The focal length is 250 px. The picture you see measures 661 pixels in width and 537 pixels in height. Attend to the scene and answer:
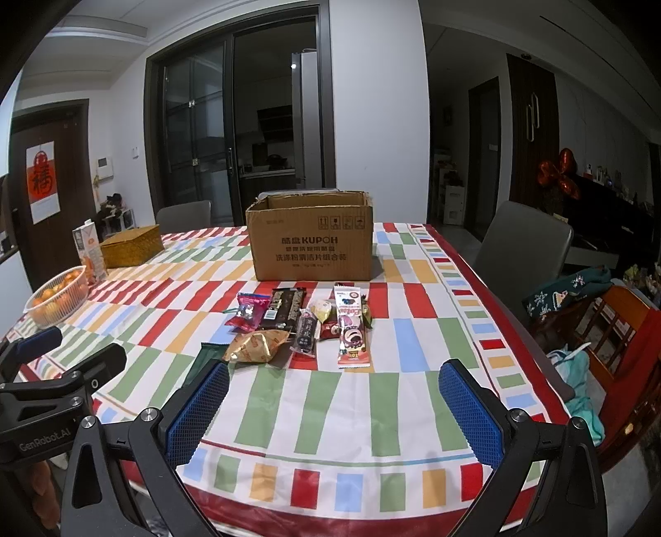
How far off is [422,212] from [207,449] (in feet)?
5.555

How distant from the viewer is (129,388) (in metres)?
0.251

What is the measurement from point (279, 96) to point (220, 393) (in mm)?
4076

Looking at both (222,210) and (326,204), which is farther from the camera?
(222,210)

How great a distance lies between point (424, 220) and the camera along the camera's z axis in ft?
5.274

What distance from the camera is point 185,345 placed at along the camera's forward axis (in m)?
0.341

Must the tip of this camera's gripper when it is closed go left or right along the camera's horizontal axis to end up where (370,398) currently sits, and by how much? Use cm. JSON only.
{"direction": "right", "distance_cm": 3.9}

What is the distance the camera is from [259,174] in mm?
3424

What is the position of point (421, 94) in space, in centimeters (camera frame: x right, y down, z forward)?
(54.5, -118.9, 119.4)

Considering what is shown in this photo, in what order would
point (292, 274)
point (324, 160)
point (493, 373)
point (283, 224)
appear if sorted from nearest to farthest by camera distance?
point (493, 373), point (283, 224), point (292, 274), point (324, 160)

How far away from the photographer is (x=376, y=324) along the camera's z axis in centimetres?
38.4

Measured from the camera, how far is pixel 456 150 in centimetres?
319.6

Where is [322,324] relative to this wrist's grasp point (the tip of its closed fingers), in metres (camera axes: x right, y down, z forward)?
(-0.018, 0.021, 0.232)

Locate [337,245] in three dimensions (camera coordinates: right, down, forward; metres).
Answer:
(0.006, -0.073, 0.466)

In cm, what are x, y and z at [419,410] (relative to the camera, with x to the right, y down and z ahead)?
(9.2, 13.6, 24.1)

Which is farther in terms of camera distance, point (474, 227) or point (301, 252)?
point (474, 227)

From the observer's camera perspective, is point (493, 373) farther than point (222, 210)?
No

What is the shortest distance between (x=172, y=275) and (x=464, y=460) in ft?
2.305

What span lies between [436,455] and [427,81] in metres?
1.794

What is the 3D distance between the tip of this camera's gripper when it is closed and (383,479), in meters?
0.150

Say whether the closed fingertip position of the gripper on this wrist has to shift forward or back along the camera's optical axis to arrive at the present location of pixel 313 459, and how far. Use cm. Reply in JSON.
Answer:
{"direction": "forward", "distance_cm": 6.8}

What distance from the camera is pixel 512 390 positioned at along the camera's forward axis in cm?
24.1

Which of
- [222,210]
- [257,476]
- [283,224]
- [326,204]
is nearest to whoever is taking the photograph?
[257,476]

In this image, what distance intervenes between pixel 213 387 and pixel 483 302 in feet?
1.514

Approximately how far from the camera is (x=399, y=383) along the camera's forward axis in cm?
28.1

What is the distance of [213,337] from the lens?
1.184 feet

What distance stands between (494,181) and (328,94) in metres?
2.328
